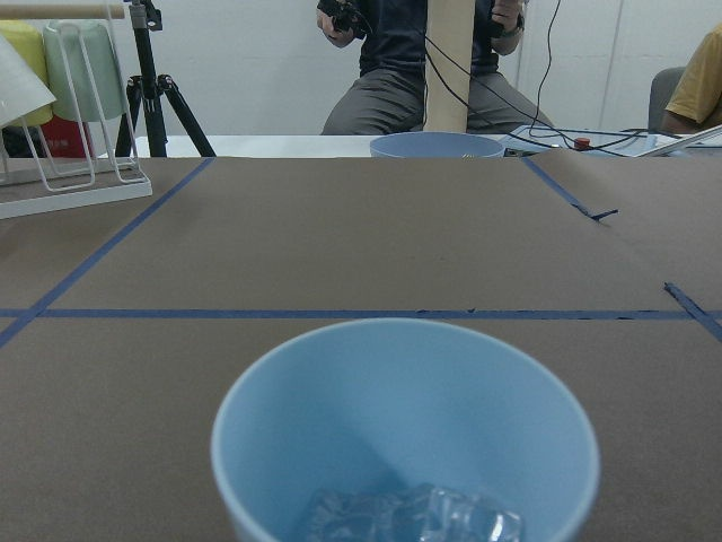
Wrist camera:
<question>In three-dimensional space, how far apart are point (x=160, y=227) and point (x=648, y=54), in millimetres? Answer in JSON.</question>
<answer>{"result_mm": 2618}</answer>
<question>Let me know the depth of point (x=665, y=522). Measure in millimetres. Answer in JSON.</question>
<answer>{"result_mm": 184}</answer>
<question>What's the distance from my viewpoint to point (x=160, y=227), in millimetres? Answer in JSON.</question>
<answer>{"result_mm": 451}</answer>
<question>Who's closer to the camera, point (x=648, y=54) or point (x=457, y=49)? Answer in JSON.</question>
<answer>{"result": "point (x=457, y=49)"}</answer>
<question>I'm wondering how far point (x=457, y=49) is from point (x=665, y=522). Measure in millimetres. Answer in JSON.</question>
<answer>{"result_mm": 1156}</answer>
